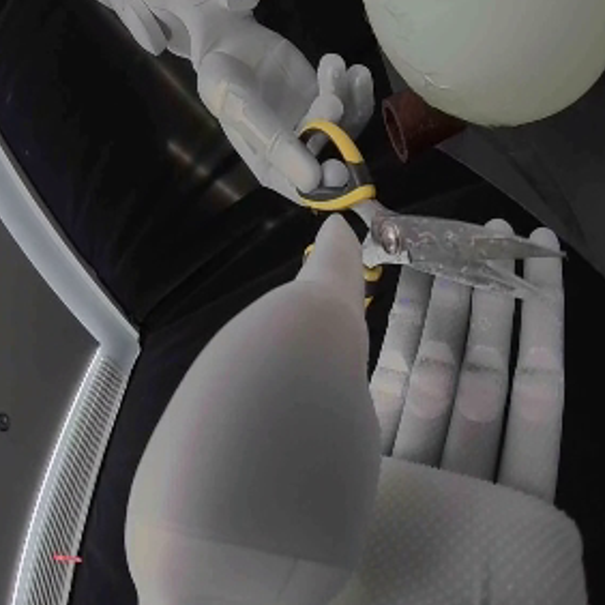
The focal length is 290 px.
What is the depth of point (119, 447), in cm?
107.4
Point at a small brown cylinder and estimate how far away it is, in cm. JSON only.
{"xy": [410, 127], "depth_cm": 35.5}
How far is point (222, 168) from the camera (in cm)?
116.7
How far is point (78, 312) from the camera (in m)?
1.229
